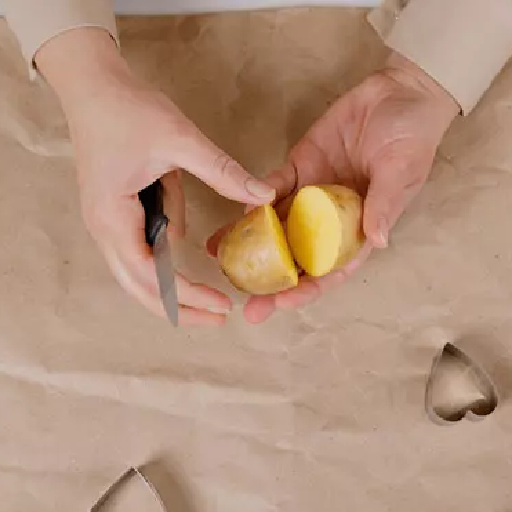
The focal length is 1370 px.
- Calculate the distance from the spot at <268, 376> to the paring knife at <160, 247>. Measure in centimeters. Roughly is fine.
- About 13 cm.
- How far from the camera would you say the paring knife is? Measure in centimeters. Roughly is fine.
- 85 cm from the camera.
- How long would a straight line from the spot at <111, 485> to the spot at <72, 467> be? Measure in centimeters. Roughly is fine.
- They're about 3 cm apart.
